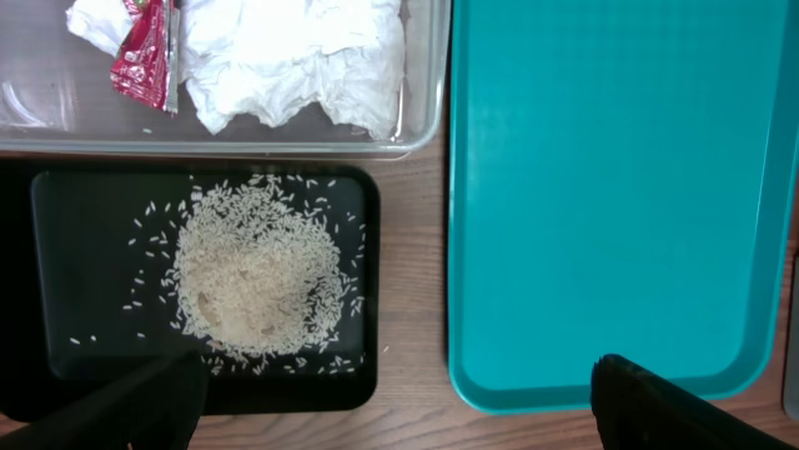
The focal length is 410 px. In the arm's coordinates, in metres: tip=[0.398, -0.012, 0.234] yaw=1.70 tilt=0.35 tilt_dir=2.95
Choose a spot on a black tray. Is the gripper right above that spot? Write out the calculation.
Black tray: pixel (88, 195)
Going straight down, the gripper lands at: (366, 230)
Offset right in the picture ≈ -0.210 m
Offset up in the picture ≈ 0.027 m
Picture right, in the arm's axes = (cos(yaw), sin(yaw)) = (cos(1.70), sin(1.70)) = (-0.129, 0.992)
Picture up, in the arm's axes = (-sin(yaw), cos(yaw)) = (-0.992, -0.129)
Move = offset right × picture right + offset up × picture up = -0.210 × (-0.129, 0.992) + 0.027 × (-0.992, -0.129) = (0.000, -0.212) m
Goal = tip + move = (0.398, -0.012) + (0.000, -0.212) = (0.398, -0.224) m
Distance to move = √(0.000² + (-0.212)²) = 0.212 m
Lined up (within 0.02 m)? 0.212 ≥ 0.02, so no
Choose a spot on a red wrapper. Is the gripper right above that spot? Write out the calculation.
Red wrapper: pixel (145, 64)
Going straight down, the gripper lands at: (366, 230)
Offset right in the picture ≈ -0.140 m
Offset up in the picture ≈ 0.112 m
Picture right, in the arm's axes = (cos(yaw), sin(yaw)) = (cos(1.70), sin(1.70)) = (-0.129, 0.992)
Picture up, in the arm's axes = (-sin(yaw), cos(yaw)) = (-0.992, -0.129)
Move = offset right × picture right + offset up × picture up = -0.140 × (-0.129, 0.992) + 0.112 × (-0.992, -0.129) = (-0.093, -0.153) m
Goal = tip + move = (0.398, -0.012) + (-0.093, -0.153) = (0.305, -0.165) m
Distance to move = √((-0.093)² + (-0.153)²) = 0.179 m
Lined up (within 0.02 m)? 0.179 ≥ 0.02, so no
